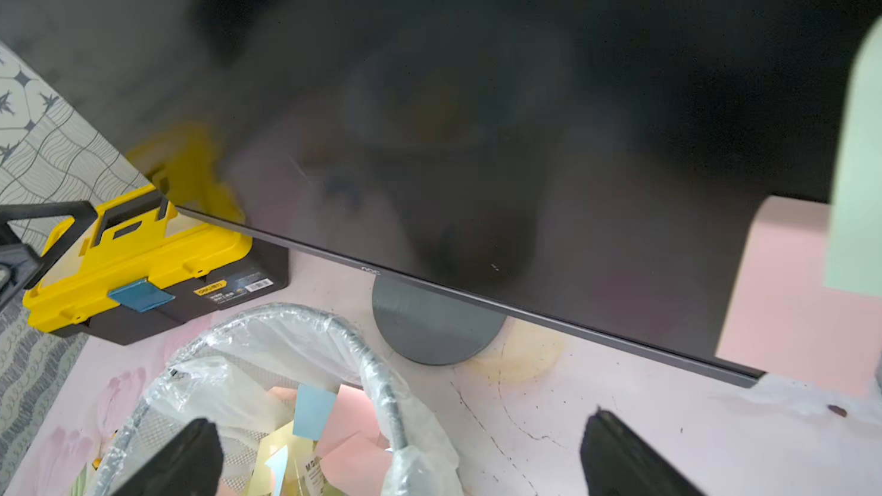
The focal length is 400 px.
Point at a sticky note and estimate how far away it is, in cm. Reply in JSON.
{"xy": [809, 331], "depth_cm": 16.9}
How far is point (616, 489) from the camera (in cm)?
8.0
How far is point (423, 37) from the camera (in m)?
0.17
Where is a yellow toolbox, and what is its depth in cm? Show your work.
Position in the image: (153, 267)
Endpoints: (125, 195), (172, 327)
Apparent size = sqrt((172 - 125)**2 + (327 - 195)**2) = 140 px
Real size ~ 21.3 cm
Distance = focal length * real size / apparent size = 400 * 21.3 / 140 = 60.9 cm
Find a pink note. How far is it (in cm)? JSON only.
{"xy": [356, 465], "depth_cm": 34.1}
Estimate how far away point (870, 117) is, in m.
0.11
